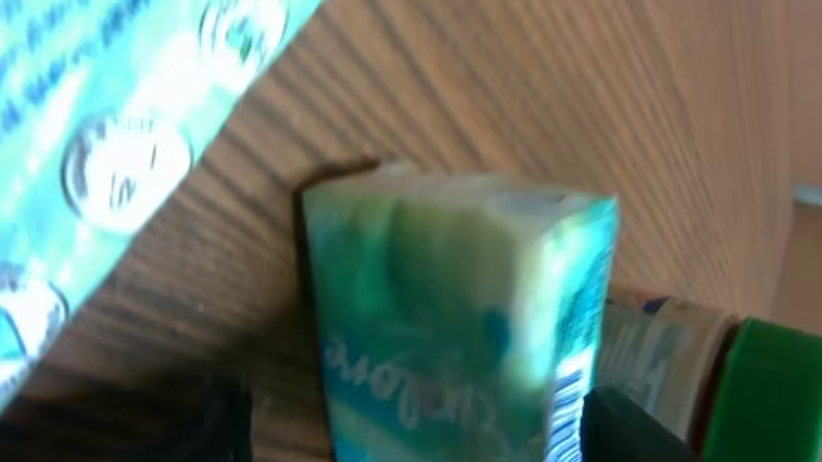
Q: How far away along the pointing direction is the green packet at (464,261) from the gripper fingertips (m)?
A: About 0.005 meters.
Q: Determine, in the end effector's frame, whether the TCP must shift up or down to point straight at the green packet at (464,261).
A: Move the gripper up.
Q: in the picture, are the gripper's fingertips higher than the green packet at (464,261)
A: No.
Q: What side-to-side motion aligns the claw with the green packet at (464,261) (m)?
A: Looks like 0.005 meters right.
